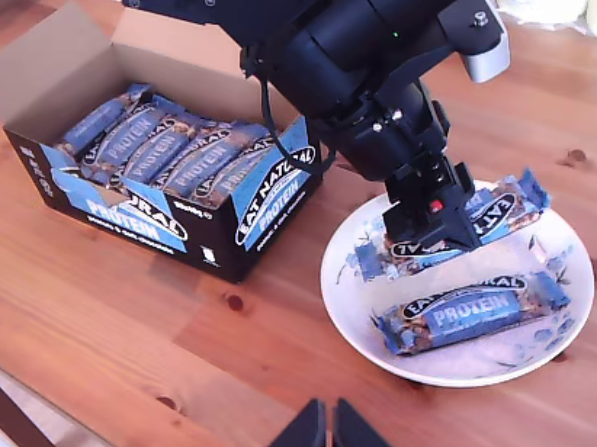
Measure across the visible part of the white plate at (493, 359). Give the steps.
True size: about 18.8 cm
Edge pixels: (321, 281), (590, 307)
Size in pixels = sqrt((590 - 321)^2 + (307 - 281)^2) = 270 px
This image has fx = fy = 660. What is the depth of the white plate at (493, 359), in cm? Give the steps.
Distance from the camera = focal length * true size / size in pixels = 660 * 18.8 / 270 = 46.0 cm
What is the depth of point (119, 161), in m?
0.588
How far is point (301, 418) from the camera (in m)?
0.120
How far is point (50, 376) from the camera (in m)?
0.501
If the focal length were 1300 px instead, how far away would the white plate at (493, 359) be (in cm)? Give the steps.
Distance from the camera = focal length * true size / size in pixels = 1300 * 18.8 / 270 = 90.5 cm
